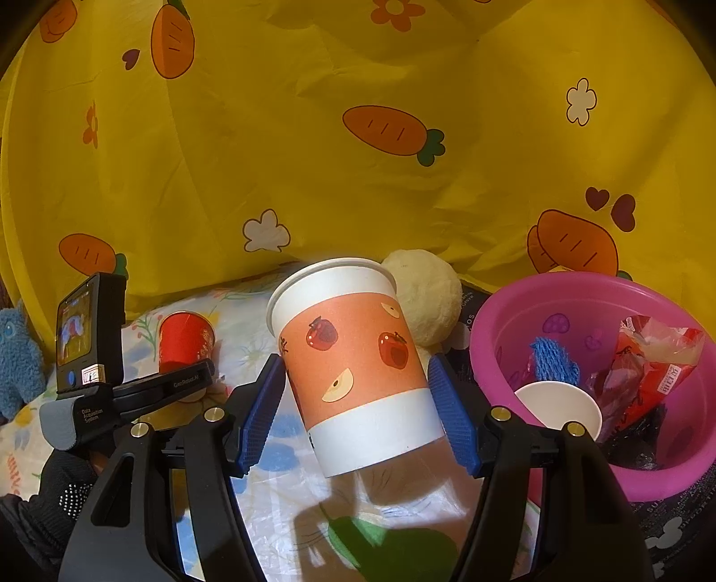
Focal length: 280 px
Prompt: Could you tell me whether the orange apple-print paper cup at pixel column 336, row 322 would fit into a gap 2.6 centimeters wide? Write 1 for yes and 0 for no.
Response: 0

Prompt: Which of the cream plush ball at pixel column 428, row 285 and the red paper cup at pixel column 187, row 336 is the camera farther from?
Response: the cream plush ball

